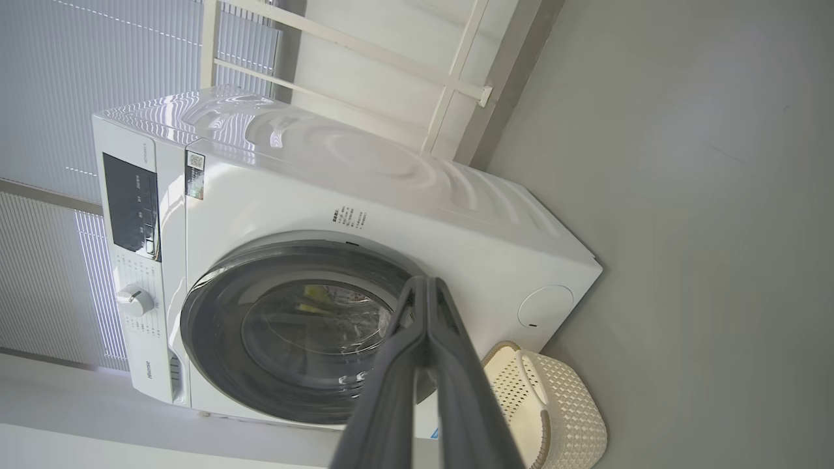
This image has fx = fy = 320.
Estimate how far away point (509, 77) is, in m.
1.093
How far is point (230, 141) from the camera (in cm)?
44.8
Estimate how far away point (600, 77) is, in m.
0.724
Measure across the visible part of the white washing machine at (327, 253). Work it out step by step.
Actual span ≈ 60.0 cm
Edge pixels: (272, 421), (367, 133)
Apparent span = √((367 - 272)² + (421 - 133)²) = 303 px
